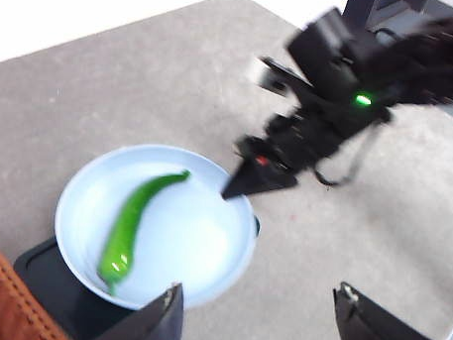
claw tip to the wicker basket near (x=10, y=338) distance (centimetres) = 39
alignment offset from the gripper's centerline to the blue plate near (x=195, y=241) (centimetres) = left: 8, down: 16
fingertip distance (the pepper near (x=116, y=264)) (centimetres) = 39
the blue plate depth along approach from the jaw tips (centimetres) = 39
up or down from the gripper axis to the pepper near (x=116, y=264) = down
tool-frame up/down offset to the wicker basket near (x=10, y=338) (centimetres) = down: 19
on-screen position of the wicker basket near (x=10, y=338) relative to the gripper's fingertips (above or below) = below
